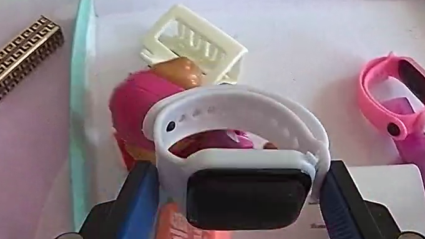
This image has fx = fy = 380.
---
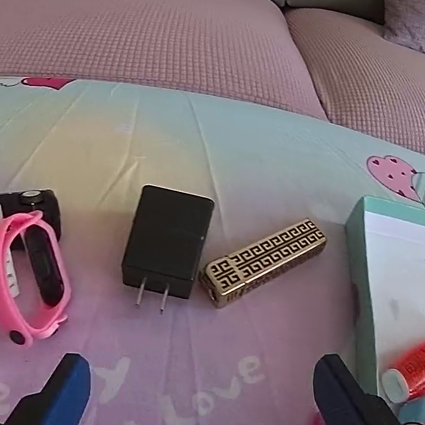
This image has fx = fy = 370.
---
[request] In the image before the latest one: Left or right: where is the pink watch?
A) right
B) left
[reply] A
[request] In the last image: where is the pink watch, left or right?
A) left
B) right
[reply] A
